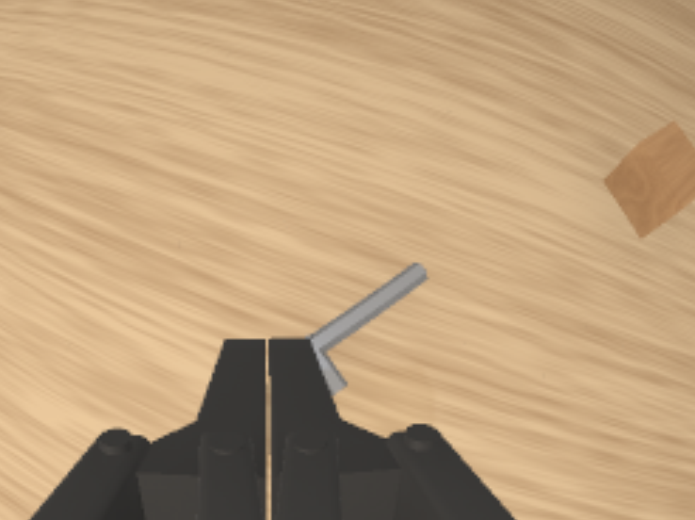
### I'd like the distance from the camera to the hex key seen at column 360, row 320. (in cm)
19.3 centimetres.

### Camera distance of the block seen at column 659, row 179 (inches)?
8.1 inches.

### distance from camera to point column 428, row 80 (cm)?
25.1 centimetres.

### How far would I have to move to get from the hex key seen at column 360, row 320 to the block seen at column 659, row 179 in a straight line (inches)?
6.3 inches.

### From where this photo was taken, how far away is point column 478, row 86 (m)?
0.254 metres.

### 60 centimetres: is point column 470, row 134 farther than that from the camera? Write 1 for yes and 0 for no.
0

